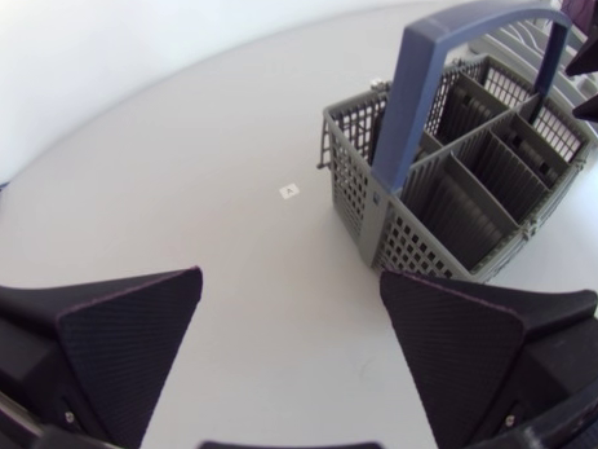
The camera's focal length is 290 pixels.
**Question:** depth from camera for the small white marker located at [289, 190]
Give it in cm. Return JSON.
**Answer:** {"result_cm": 31.1}

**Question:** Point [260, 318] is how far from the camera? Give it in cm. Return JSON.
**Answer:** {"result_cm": 24.6}

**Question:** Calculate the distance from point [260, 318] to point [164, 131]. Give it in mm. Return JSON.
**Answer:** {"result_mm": 310}

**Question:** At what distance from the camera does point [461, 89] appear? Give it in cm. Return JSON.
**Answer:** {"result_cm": 23.1}

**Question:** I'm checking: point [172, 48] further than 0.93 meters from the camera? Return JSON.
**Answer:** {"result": false}

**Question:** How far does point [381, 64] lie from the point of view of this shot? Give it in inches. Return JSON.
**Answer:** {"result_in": 16.5}

